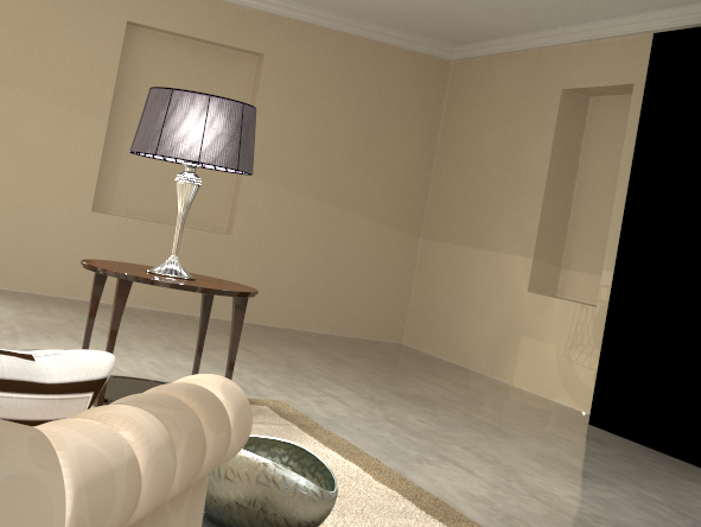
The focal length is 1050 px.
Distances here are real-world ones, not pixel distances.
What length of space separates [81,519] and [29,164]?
6311 millimetres

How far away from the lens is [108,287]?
722 cm

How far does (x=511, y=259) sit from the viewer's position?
279 inches

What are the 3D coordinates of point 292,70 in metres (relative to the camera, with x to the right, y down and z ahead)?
(-0.43, -1.42, 7.62)

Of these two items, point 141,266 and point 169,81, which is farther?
point 169,81

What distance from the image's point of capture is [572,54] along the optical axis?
680 centimetres

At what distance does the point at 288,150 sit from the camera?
7.68 metres

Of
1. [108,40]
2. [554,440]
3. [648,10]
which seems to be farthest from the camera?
[108,40]

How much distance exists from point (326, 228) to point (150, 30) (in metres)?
1.95

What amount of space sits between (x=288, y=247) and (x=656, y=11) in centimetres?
310

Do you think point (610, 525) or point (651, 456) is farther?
point (651, 456)

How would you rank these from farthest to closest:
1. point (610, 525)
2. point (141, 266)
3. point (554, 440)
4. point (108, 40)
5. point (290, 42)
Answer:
point (290, 42) → point (108, 40) → point (554, 440) → point (141, 266) → point (610, 525)

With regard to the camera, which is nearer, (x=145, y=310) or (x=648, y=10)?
(x=648, y=10)

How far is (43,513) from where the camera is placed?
94 centimetres

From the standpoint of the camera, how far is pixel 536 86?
7.11 meters

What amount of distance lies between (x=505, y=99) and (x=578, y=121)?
26.7 inches

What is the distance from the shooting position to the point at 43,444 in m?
0.98

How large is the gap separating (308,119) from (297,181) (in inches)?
18.4

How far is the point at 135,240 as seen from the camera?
7268mm

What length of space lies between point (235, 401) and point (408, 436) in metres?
3.01

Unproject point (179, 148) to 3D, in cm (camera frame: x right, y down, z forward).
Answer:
(-61, -41, 372)

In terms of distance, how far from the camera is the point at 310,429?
4.12 meters

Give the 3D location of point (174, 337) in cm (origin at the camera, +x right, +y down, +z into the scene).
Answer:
(-102, 43, 613)
